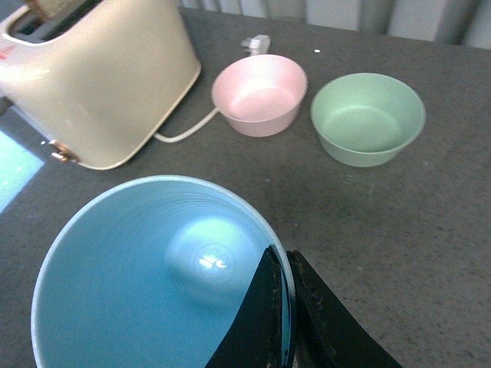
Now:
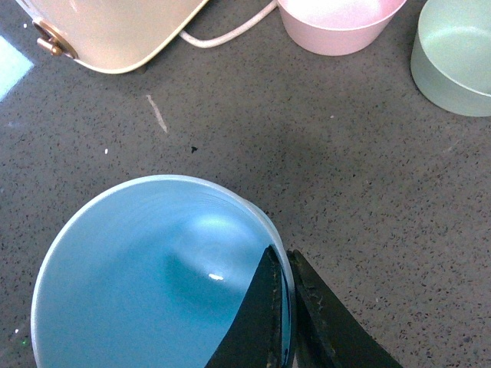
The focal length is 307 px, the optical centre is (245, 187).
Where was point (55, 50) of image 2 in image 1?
[64, 159]
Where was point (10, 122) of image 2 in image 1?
[29, 214]
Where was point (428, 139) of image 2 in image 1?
[338, 187]
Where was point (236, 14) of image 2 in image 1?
[194, 116]
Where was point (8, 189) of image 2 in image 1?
[27, 266]
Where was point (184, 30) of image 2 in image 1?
[157, 132]
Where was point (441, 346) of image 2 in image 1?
hidden
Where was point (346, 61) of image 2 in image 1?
[274, 139]
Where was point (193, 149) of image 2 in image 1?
hidden
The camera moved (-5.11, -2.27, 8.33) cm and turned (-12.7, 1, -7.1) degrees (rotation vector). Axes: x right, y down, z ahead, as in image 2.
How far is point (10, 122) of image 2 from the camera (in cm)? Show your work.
Same point in image 1: (29, 214)
Lens distortion: small
Without the rotation = (29, 214) rotated by (12.7, -1, 7.1) degrees = (20, 118)
Shift in x = 20 − 10 = 10 px
Pixels from centre = 20 − 245 = -225 px
Depth = (focal length × move right − pixels from centre × move ahead) / shift = (307 × (-5.11) − (-225) × 8.33) / 10 = (-1568.77 − (-1874.25)) / 10 = 305.48 / 10 = 30.5 cm
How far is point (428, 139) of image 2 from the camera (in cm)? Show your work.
Same point in image 1: (338, 187)
Lens distortion: small
Without the rotation = (338, 187) rotated by (12.7, -1, 7.1) degrees = (338, 130)
Shift in x = 338 − 428 = -90 px
Pixels from centre = 338 − 245 = 93 px
Depth = (focal length × move right − pixels from centre × move ahead) / shift = (307 × (-5.11) − 93 × 8.33) / (-90) = (-1568.77 − 774.69) / (-90) = -2343.46 / (-90) = 26.0 cm
